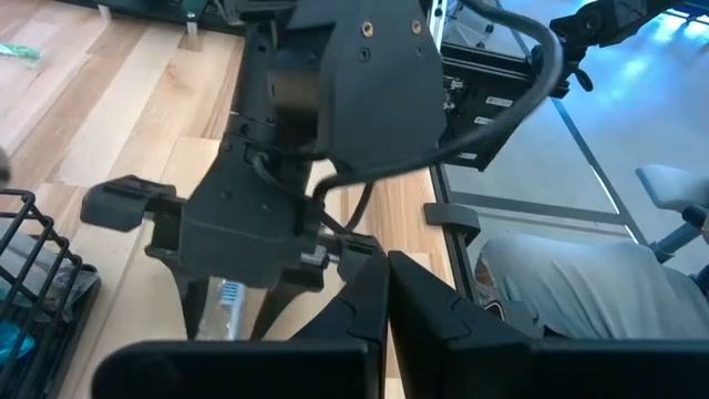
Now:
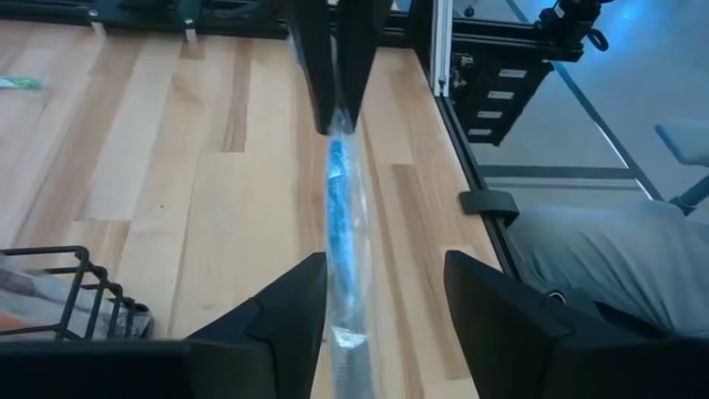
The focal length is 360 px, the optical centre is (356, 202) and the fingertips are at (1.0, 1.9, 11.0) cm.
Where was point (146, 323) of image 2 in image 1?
[92, 282]
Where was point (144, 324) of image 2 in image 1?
[89, 283]
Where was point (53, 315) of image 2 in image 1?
out of view
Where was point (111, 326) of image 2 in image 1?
[49, 275]
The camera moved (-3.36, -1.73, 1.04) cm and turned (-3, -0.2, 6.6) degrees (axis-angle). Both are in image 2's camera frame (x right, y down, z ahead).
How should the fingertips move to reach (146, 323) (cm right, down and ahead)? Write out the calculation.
Match in image 1: (92, 282)
Lens distortion: small
Without the rotation = (92, 282) rotated by (3, 0.2, -6.6) degrees = (107, 291)
Shift in x = 107 − 146 = -39 px
Pixels from centre = 107 − 356 = -249 px
Depth = (focal length × move right − pixels from centre × move ahead) ÷ shift = (360 × (-3.36) − (-249) × 1.04) ÷ (-39) = (-1209.6 − (-258.96)) ÷ (-39) = -950.64 ÷ (-39) = 24.4 cm
Right of the camera ≈ -14.4 cm
Down from the camera ≈ 8.3 cm
From the fingertips = (right, down, depth) − fingertips = (-14.4, 8.3, 24.4) − (1.0, 1.9, 11.0) = (-15.4, 6.4, 13.4) cm
Would closing now pinch that exact spot? no
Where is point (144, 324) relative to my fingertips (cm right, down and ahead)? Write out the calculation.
Match in image 1: (89, 283)
Lens distortion: small
Without the rotation = (89, 283) rotated by (3, 0.2, -6.6) degrees = (104, 293)
Shift in x = 104 − 144 = -40 px
Pixels from centre = 104 − 356 = -252 px
Depth = (focal length × move right − pixels from centre × move ahead) ÷ shift = (360 × (-3.36) − (-252) × 1.04) ÷ (-40) = (-1209.6 − (-262.08)) ÷ (-40) = -947.52 ÷ (-40) = 23.7 cm
Right of the camera ≈ -14.2 cm
Down from the camera ≈ 8.1 cm
From the fingertips = (right, down, depth) − fingertips = (-14.2, 8.1, 23.7) − (1.0, 1.9, 11.0) = (-15.2, 6.2, 12.7) cm
Would closing now pinch that exact spot? no
